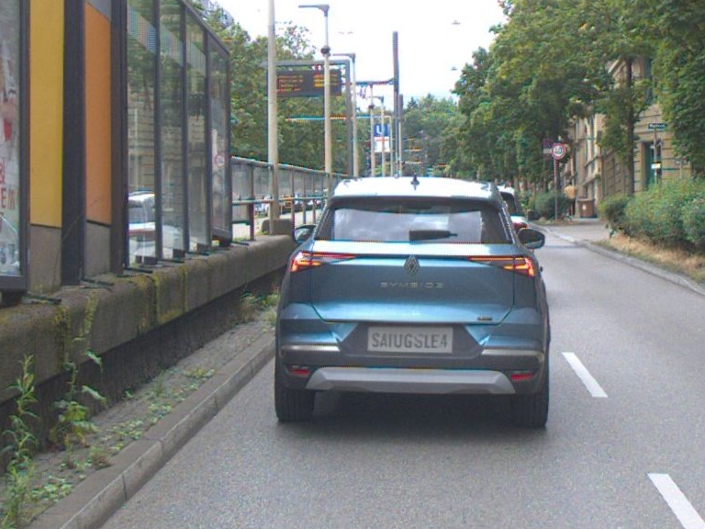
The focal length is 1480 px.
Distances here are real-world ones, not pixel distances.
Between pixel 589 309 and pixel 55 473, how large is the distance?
43.5ft

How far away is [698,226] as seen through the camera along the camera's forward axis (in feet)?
81.1

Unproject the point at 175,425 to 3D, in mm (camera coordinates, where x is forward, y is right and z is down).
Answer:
(8759, -1030, 897)

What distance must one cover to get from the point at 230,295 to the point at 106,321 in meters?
5.53

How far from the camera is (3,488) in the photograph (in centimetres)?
664

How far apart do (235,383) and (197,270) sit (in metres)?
1.39

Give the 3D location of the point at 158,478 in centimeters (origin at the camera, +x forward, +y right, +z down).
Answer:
(769, -100, 104)

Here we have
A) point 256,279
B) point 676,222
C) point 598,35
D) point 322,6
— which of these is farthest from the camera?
point 598,35

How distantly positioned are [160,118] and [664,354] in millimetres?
5445

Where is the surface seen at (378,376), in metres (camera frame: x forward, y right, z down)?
(8.54, 0.15, 0.61)

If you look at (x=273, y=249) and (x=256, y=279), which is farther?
(x=273, y=249)

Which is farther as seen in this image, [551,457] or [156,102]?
[156,102]

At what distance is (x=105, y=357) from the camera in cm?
782

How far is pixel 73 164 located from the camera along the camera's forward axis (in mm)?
9038

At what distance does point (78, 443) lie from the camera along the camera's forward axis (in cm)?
777

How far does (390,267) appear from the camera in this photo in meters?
8.57

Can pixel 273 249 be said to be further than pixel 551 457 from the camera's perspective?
Yes

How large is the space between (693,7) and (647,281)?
4.53m

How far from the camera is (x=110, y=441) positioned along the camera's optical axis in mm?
7999

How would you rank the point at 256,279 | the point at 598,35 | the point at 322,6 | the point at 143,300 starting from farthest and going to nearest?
the point at 598,35
the point at 322,6
the point at 256,279
the point at 143,300

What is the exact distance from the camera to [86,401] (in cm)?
820

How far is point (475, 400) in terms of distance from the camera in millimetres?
8565

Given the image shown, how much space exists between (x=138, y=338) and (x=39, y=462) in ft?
9.58
